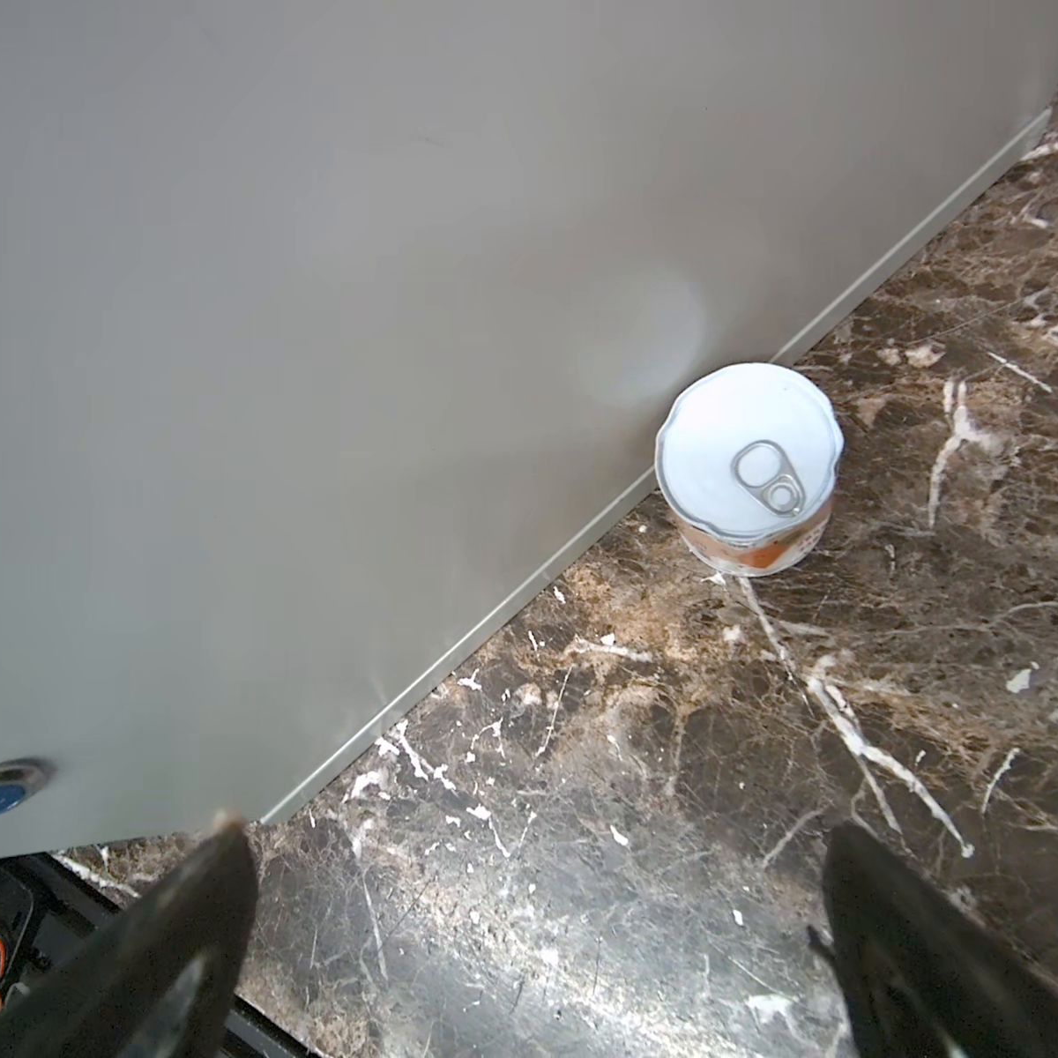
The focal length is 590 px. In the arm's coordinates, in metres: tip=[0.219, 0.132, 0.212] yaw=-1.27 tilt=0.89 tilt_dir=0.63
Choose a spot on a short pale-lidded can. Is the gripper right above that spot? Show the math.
Short pale-lidded can: at (752, 438)
Where the gripper would land: (693, 794)
Error right in the image ~ 0.044 m
Error up in the image ~ 0.133 m
Image right, in the arm's axes = (cos(yaw), sin(yaw)) = (cos(-1.27), sin(-1.27)) = (0.296, -0.955)
Image up, in the arm's axes = (-sin(yaw), cos(yaw)) = (0.955, 0.296)
Move = error right * image right + error up * image up = 0.044 * (0.296, -0.955) + 0.133 * (0.955, 0.296) = (0.140, -0.003) m
New position = tip + move = (0.219, 0.132) + (0.140, -0.003) = (0.359, 0.129) m
Distance to move = sqrt(0.140**2 + (-0.003)**2) = 0.140 m
Lined up (within 0.02 m)? 0.140 >= 0.02, so no
